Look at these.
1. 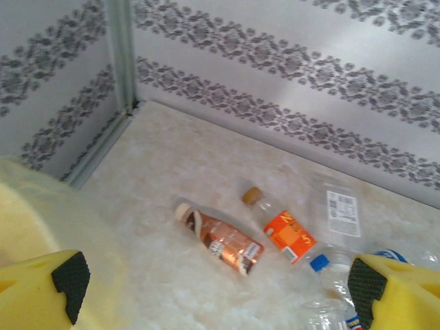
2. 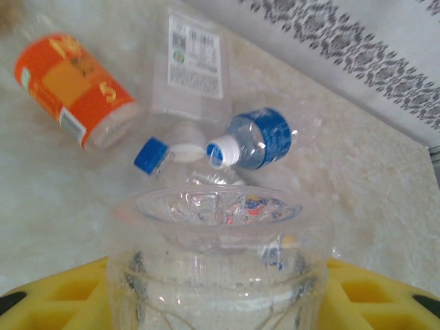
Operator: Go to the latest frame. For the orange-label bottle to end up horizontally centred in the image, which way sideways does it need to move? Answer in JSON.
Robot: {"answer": "right"}
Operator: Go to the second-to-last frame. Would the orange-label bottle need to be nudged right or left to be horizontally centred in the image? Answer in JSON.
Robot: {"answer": "left"}
